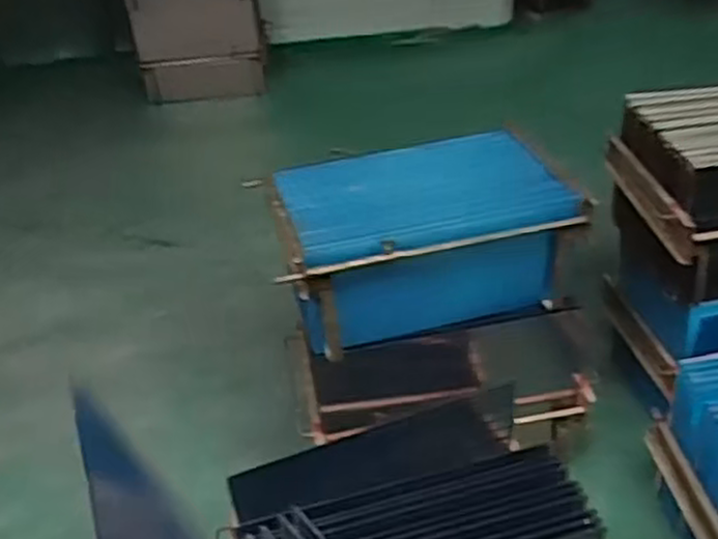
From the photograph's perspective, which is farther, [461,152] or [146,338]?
[146,338]

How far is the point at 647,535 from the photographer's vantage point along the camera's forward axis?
1571mm

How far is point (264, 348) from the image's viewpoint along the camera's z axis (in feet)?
6.68

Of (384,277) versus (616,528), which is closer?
(384,277)

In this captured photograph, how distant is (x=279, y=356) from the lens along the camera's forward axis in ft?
6.66

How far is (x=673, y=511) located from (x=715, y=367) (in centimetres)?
34.4

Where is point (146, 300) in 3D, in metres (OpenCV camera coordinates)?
(-0.609, 0.088, 2.282)

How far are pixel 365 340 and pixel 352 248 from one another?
0.18 meters

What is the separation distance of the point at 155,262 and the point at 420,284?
3.878 ft

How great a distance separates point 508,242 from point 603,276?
589mm

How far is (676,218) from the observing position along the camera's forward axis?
1.41 metres

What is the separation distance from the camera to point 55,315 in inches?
90.57

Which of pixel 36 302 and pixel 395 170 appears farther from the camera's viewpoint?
pixel 36 302

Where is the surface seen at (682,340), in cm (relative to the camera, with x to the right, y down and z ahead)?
(64.0, 14.0, 154.5)

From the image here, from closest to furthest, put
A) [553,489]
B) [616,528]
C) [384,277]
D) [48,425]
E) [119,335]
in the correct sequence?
[553,489]
[384,277]
[616,528]
[48,425]
[119,335]

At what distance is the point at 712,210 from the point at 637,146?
249 mm

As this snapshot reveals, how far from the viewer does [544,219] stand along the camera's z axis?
139.2 cm

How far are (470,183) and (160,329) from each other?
3.715ft

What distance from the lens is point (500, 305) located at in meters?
1.46

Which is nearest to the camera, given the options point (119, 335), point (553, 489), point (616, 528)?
point (553, 489)

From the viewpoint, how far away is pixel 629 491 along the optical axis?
65.23 inches

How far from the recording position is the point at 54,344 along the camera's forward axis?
2.08m

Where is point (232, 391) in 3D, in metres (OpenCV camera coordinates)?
(-0.320, 0.309, 2.012)
